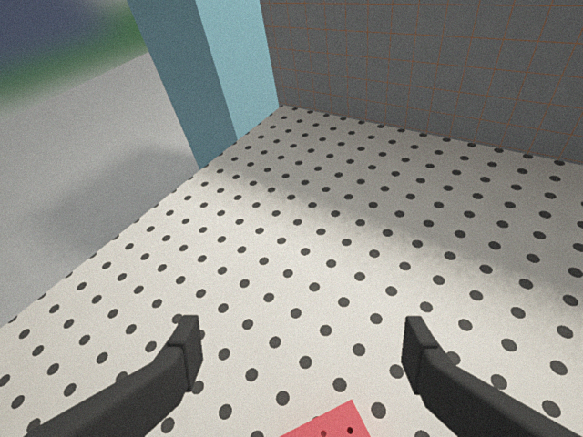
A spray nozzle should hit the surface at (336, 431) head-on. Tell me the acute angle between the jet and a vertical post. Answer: 0°
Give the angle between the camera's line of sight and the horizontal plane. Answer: 45°
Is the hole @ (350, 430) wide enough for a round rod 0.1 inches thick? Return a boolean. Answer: True
